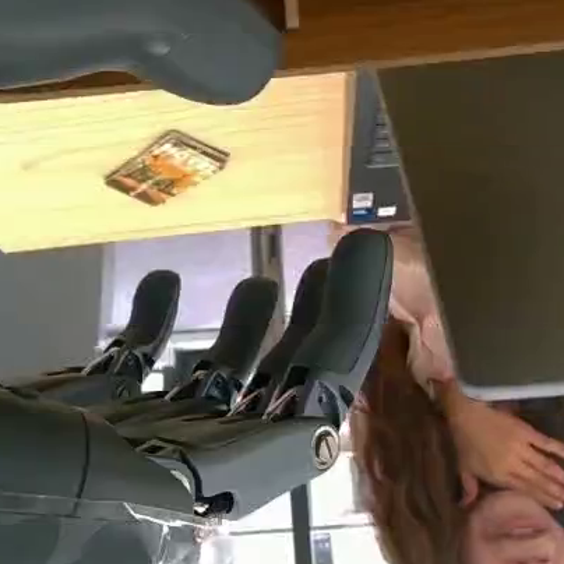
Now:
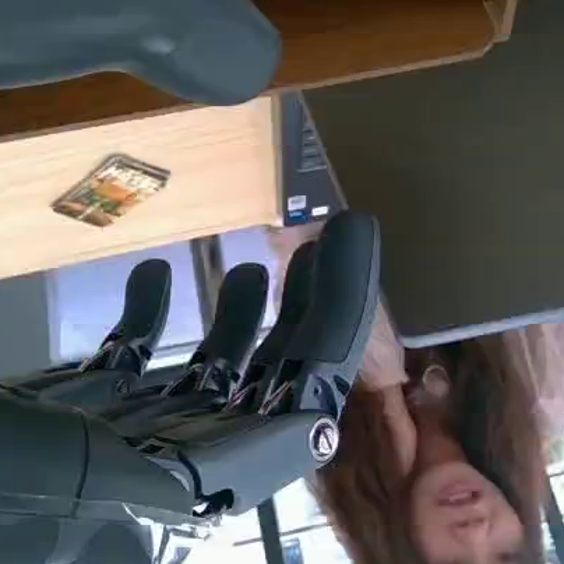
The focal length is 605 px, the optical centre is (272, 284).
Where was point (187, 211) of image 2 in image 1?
[246, 198]
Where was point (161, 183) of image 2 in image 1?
[219, 165]
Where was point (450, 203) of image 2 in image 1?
[544, 222]
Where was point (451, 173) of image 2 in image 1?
[549, 186]
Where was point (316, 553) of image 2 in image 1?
[345, 552]
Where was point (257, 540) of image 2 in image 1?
[284, 532]
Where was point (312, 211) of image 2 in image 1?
[378, 211]
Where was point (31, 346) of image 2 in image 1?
[82, 321]
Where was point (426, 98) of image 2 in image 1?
[525, 94]
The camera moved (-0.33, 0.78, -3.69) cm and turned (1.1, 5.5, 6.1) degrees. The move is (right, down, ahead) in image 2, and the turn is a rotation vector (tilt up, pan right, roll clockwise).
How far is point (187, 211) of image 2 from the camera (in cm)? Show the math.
Match in image 1: (246, 198)
Lens distortion: small
With the camera's turn undone = (246, 198) rotated by (-1.1, -5.5, -6.1) degrees = (179, 215)
Shift in x = 179 - 187 = -8 px, too small to triangulate
Depth ~ 57.1 cm
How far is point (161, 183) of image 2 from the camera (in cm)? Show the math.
Match in image 1: (219, 165)
Lens distortion: small
With the camera's turn undone = (219, 165) rotated by (-1.1, -5.5, -6.1) degrees = (148, 185)
Shift in x = 148 - 161 = -13 px
Pixels from centre = 148 - 272 = -124 px
Depth = (focal length * move right - pixels from centre * move ahead) / shift = (605 * (-0.33) - (-124) * (-3.69)) / (-13) = (-199.65 - 457.56) / (-13) = -657.21 / (-13) = 50.6 cm
